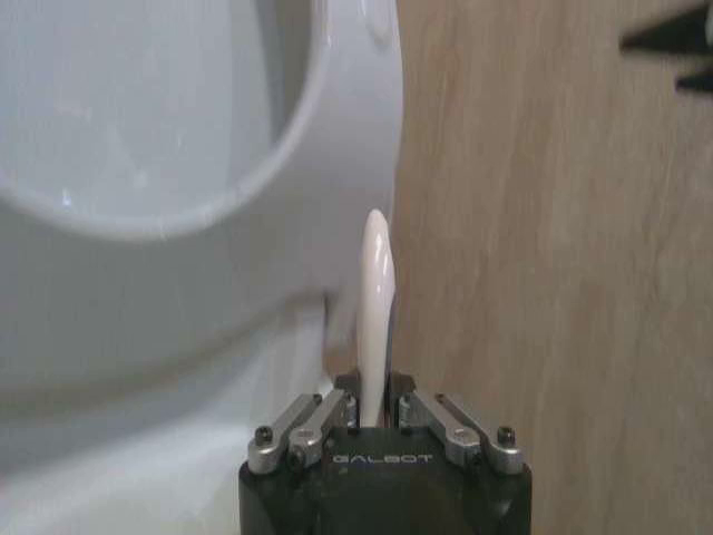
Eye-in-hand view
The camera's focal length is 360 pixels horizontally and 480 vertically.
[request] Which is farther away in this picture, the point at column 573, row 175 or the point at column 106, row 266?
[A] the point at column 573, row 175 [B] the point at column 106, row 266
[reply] A
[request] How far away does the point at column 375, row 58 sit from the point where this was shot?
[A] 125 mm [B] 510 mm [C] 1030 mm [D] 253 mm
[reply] D
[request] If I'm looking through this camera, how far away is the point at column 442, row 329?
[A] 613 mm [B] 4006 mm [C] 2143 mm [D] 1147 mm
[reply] A
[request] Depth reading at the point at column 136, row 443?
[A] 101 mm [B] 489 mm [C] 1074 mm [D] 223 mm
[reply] D
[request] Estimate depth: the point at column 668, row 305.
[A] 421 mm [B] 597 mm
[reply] A
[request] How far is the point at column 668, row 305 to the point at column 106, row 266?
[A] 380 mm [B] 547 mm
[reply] B
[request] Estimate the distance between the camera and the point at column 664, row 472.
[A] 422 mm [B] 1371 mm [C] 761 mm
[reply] A
